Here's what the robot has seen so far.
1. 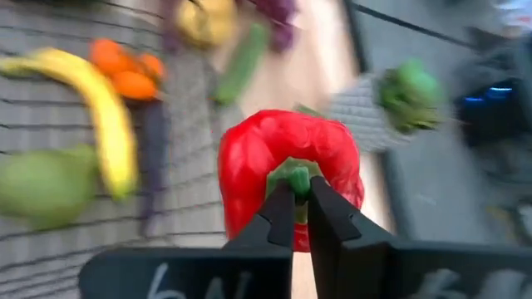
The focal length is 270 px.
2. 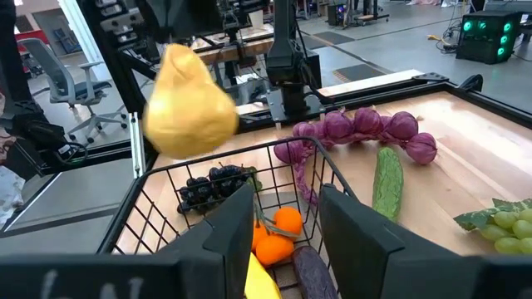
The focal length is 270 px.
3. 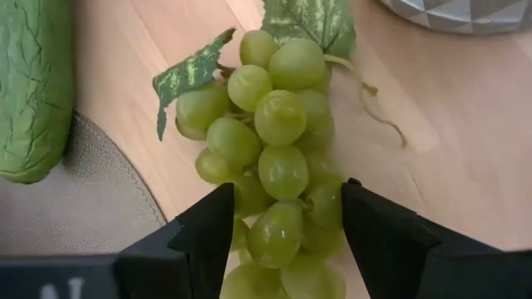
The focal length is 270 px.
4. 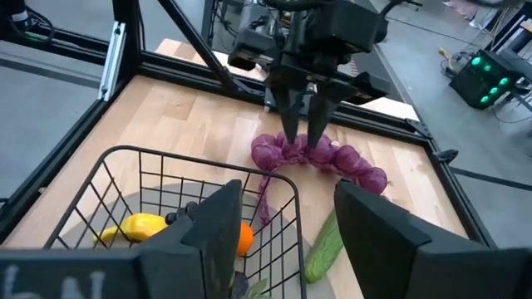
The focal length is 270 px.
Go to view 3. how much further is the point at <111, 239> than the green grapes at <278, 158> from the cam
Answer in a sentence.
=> The depth gap between the green grapes at <278, 158> and the farther point at <111, 239> is 2.0 in.
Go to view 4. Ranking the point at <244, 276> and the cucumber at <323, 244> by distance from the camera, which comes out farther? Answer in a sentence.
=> Ranking the point at <244, 276> and the cucumber at <323, 244> by depth, the farther comes out as the cucumber at <323, 244>.
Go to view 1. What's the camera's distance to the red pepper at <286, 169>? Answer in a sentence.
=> The estimated depth of the red pepper at <286, 169> from the camera is 4.0 in.
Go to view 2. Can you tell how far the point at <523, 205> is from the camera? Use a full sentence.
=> The distance between the camera and the point at <523, 205> comes out to 10.9 in.
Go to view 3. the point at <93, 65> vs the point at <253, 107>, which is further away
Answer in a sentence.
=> Looking at the point at <93, 65> and the point at <253, 107>, the one further back is the point at <93, 65>.
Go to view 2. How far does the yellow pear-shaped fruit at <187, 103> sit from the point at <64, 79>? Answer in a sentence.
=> Measured point to point, the point at <64, 79> and the yellow pear-shaped fruit at <187, 103> are 136.6 in apart.
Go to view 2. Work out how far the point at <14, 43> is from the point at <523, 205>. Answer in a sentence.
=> The segment joining the point at <14, 43> and the point at <523, 205> has a length of 35.0 in.
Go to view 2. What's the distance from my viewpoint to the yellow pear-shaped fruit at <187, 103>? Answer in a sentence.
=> The depth of the yellow pear-shaped fruit at <187, 103> is 7.4 in.
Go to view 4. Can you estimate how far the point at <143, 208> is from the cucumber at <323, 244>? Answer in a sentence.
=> The vector from the cucumber at <323, 244> to the point at <143, 208> has a length of 10.3 in.
